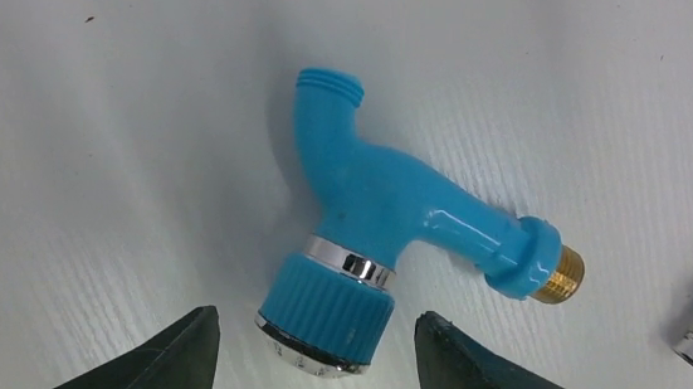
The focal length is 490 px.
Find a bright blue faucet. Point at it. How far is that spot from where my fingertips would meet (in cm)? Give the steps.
Where the fingertips would meet: at (313, 324), depth ≈ 14.9 cm
Bright blue faucet: at (325, 311), depth ≈ 13.7 cm
Forward = object depth - fingertip depth = 13.7 - 14.9 = -1.2 cm
Right of the fingertips ≈ 0.3 cm
Down from the fingertips ≈ -0.5 cm
Total distance = √(forward² + right² + down²) = √((-1.2)² + 0.3² + (-0.5)²) = 1.3 cm
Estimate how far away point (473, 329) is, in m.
0.183
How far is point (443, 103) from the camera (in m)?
0.160
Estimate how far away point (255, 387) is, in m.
0.178
